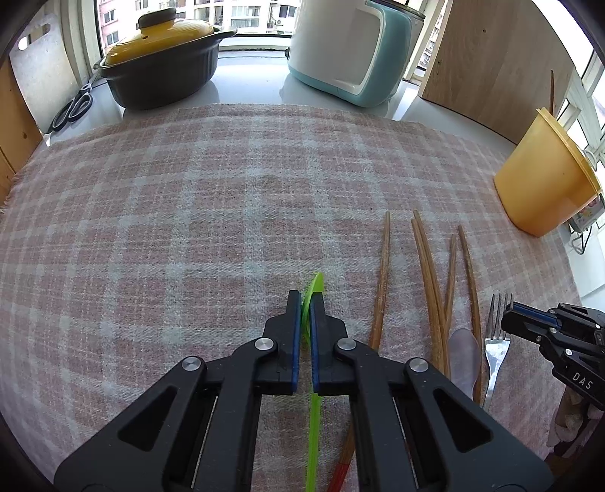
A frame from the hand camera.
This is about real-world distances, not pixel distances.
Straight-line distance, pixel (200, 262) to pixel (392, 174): 17 cm.
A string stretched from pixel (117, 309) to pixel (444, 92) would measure 55 cm.
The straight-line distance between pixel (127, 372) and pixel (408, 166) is 28 cm.
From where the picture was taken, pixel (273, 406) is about 10 cm away.
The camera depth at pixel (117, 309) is 11 cm.
